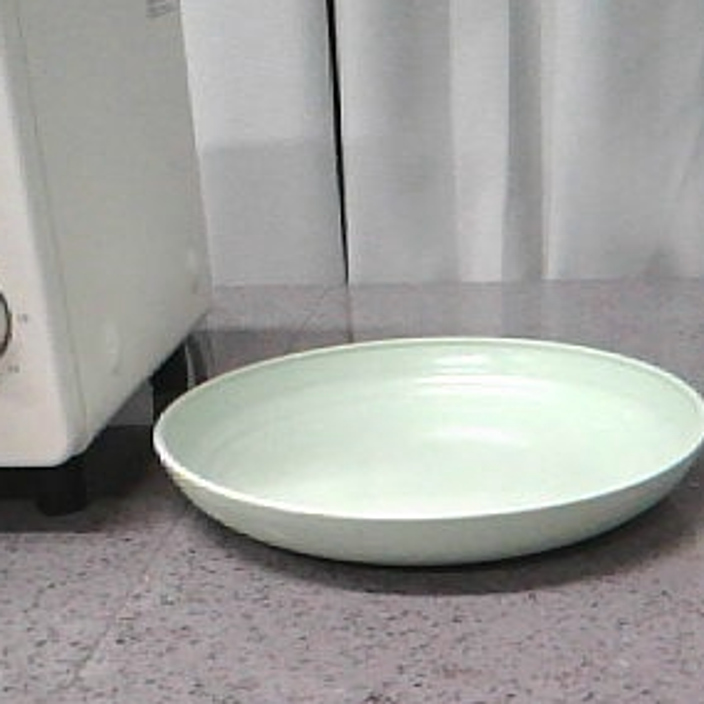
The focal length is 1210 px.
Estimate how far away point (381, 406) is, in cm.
50.4
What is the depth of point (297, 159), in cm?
73.0
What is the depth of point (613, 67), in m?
0.688
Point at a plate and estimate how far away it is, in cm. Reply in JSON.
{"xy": [426, 450], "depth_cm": 47.2}
